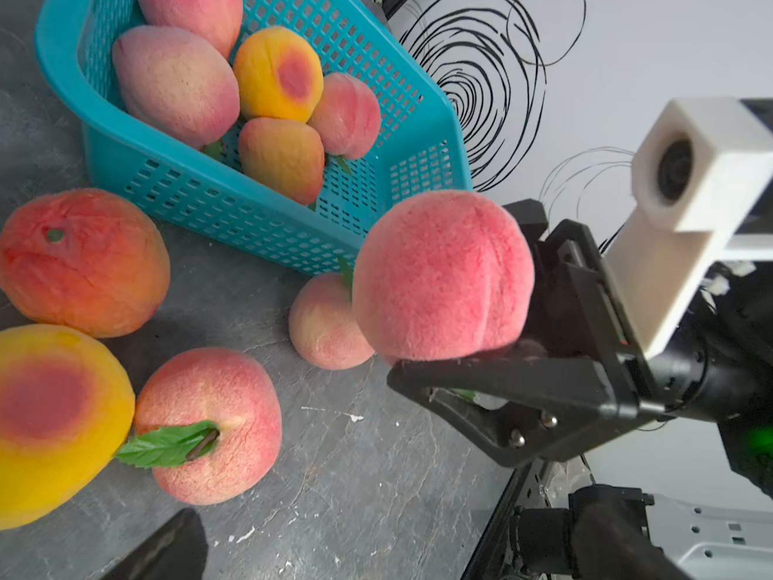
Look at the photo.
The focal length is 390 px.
If the red-orange peach at (80, 257) and the pink peach at (446, 262) were packed into a tray keeping their left-to-right order from the photo, which end would the red-orange peach at (80, 257) go in, left or right?
A: left
B: right
A
If this photo were mirrored by mistake, on which side of the pink peach at (446, 262) would the red-orange peach at (80, 257) appear, right or left?
A: left
B: right
B
